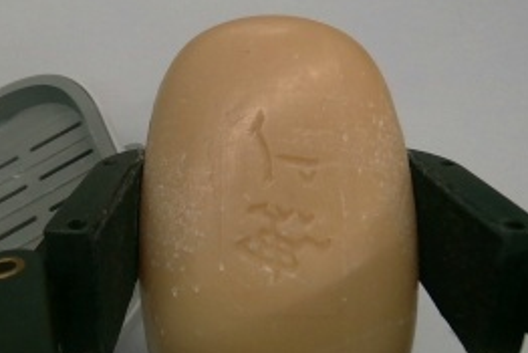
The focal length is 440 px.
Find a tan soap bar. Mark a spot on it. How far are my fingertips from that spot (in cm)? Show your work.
Where the fingertips would meet: pixel (263, 184), depth: about 11.4 cm
Tan soap bar: pixel (277, 243), depth: about 7.2 cm
Forward = object depth - fingertip depth = 7.2 - 11.4 = -4.2 cm
Right of the fingertips: about -0.1 cm
Down from the fingertips: about 0.7 cm
Straight-line distance = sqrt(forward^2 + right^2 + down^2) = sqrt((-4.2)^2 + (-0.1)^2 + 0.7^2) = 4.3 cm
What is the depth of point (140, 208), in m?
0.09
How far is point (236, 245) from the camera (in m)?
0.07
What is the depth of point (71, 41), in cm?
28.4
